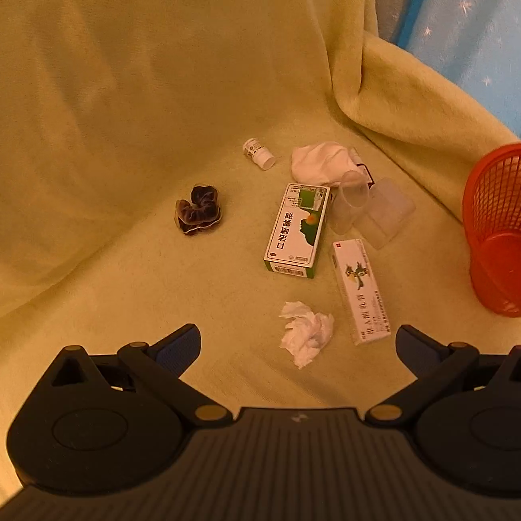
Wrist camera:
### Need the white box near (x=356, y=281)'s length. (Unit: mm)
120mm

### What distance is there between the white cloth near (x=323, y=163) and the tissue near (x=309, y=330)? (Unit: mm)
215mm

